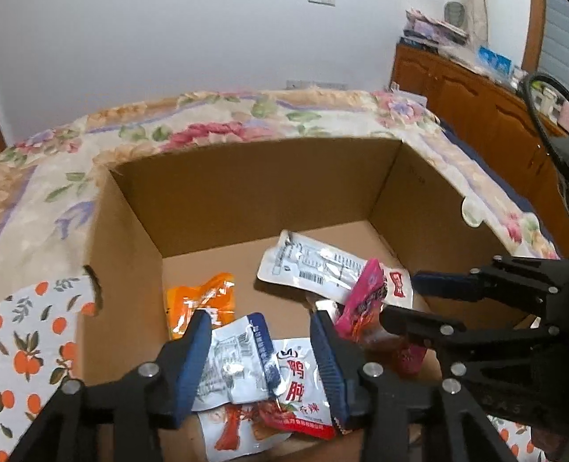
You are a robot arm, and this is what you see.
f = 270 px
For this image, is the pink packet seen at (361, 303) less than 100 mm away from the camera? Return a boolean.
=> false
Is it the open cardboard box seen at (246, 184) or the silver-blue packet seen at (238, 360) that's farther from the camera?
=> the open cardboard box
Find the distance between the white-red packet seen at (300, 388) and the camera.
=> 185 mm
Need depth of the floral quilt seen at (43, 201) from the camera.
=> 353 mm
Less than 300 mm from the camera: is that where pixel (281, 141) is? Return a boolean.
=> true
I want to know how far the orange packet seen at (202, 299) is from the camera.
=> 240 mm
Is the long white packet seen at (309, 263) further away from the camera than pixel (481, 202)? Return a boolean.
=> false
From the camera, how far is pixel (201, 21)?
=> 1059 mm
